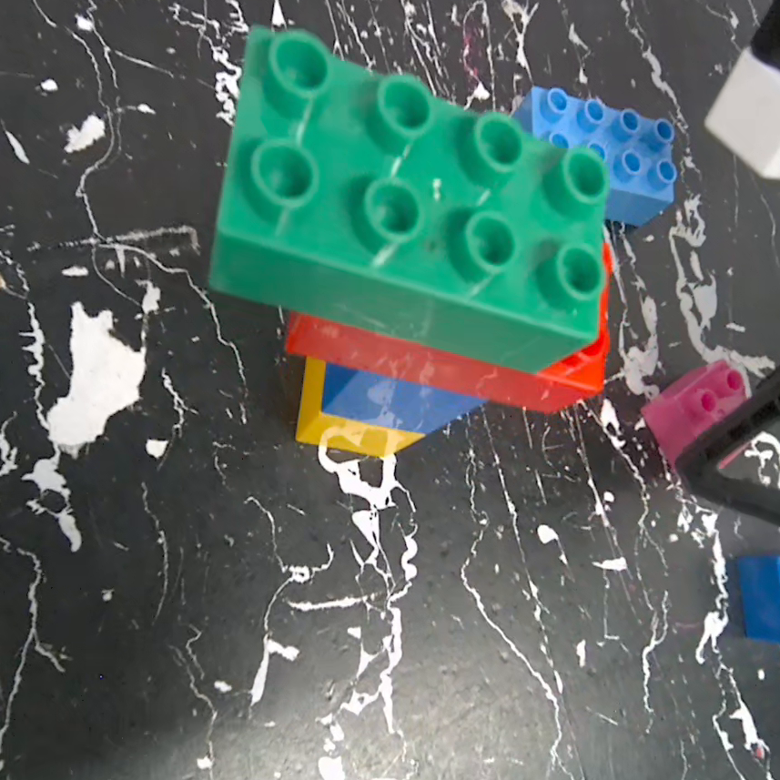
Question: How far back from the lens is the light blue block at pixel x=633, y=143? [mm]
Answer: approx. 241 mm

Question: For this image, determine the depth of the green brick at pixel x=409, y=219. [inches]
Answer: approx. 3.6 in

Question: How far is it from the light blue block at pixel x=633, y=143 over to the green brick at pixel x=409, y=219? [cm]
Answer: approx. 19.8 cm

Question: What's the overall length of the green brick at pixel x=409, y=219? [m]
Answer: approx. 0.059 m

